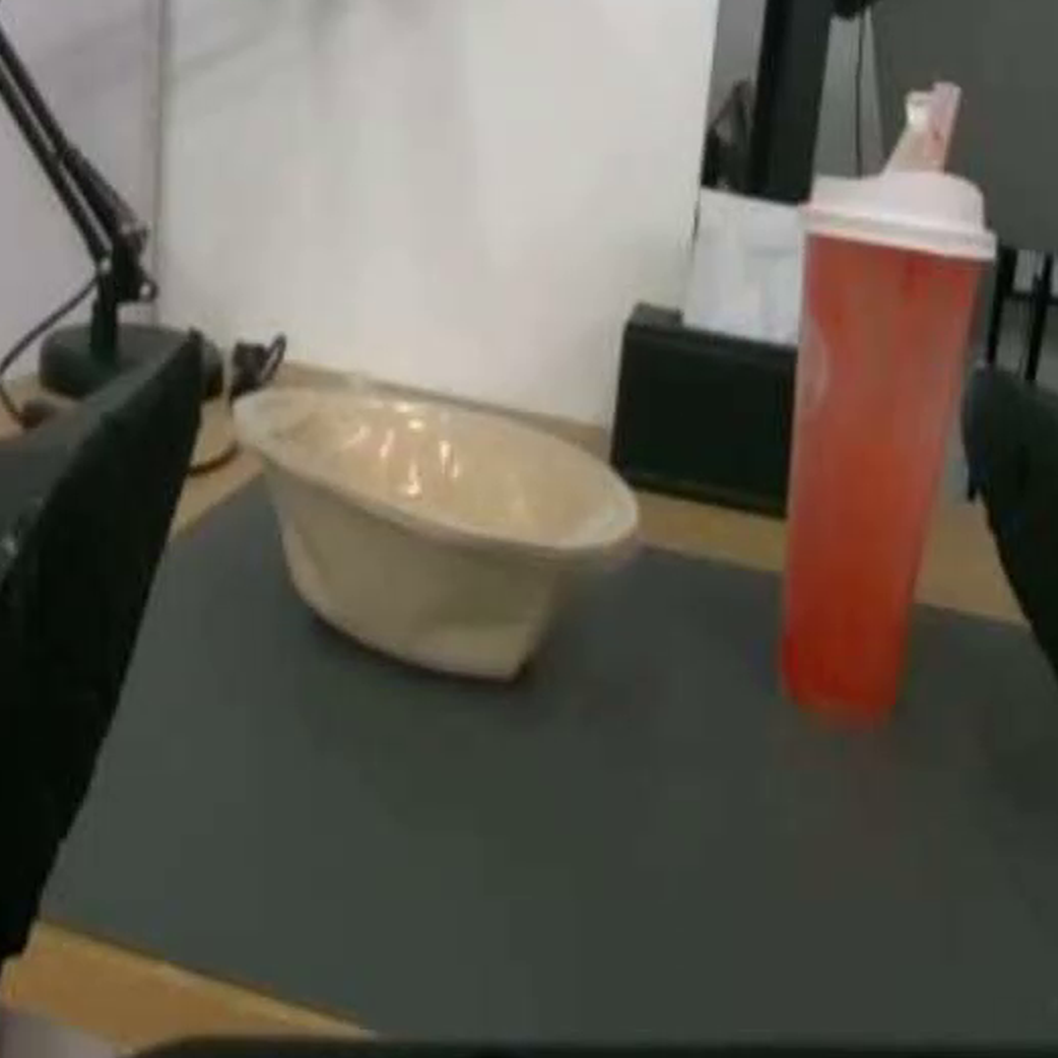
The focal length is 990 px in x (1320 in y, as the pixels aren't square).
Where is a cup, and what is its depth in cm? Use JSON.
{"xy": [894, 240], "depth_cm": 41.6}
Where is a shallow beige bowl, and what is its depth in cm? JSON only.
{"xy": [441, 524], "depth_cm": 40.5}
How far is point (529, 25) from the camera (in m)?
0.894
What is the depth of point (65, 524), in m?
0.093
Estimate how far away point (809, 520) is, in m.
0.461
